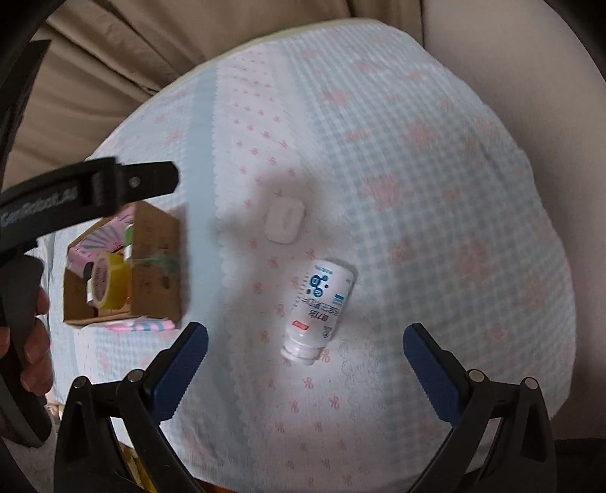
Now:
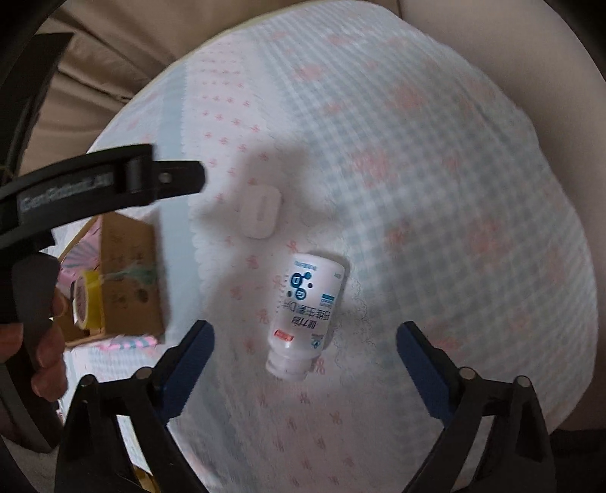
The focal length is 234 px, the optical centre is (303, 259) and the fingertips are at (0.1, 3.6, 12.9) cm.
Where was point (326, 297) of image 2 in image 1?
[338, 297]
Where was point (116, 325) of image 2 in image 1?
[141, 307]
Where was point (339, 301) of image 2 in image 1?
[346, 302]
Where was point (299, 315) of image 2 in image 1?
[315, 309]
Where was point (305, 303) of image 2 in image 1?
[321, 300]
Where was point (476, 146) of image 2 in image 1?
[474, 182]
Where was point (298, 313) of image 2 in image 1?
[314, 307]
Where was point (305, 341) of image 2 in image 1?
[318, 331]
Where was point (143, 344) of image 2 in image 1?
[159, 328]
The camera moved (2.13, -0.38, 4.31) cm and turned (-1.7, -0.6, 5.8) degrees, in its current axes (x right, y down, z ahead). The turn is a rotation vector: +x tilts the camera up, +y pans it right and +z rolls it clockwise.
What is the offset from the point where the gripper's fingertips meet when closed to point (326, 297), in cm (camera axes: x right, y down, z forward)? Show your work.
Same point in image 1: (338, 297)
Lens distortion: small
Without the rotation = (338, 297) rotated by (1.7, 0.6, -5.8) degrees = (344, 286)
Disparity in x = 344 − 326 = 18 px
Pixels from centre = 344 − 303 = 41 px
Depth = (focal length × move right − pixels from centre × move ahead) / disparity = (234 × 2.13 − 41 × 4.31) / 18 = (498.42 − 176.71) / 18 = 321.71 / 18 = 17.9 cm
Right of the camera = (x − centre x) × depth / focal length = (326 − 303) × 17.9 / 234 = 1.8 cm
Down from the camera = (y − centre y) × depth / focal length = (297 − 259) × 17.9 / 234 = 2.9 cm
Offset = (right, down, depth) − fingertips = (1.8, 2.9, 17.9) − (0.1, 3.6, 12.9) = (1.7, -0.7, 5.0) cm
Is that point where the fingertips would close? no
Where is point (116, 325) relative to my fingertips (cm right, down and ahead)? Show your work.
Same point in image 1: (141, 307)
Lens distortion: too large to triangulate
Estimated depth ≈ 18.8 cm
Right of the camera ≈ -20.7 cm
Down from the camera ≈ 7.3 cm
Offset = (right, down, depth) − fingertips = (-20.7, 7.3, 18.8) − (0.1, 3.6, 12.9) = (-20.8, 3.7, 5.9) cm
Is that point where the fingertips would close? no
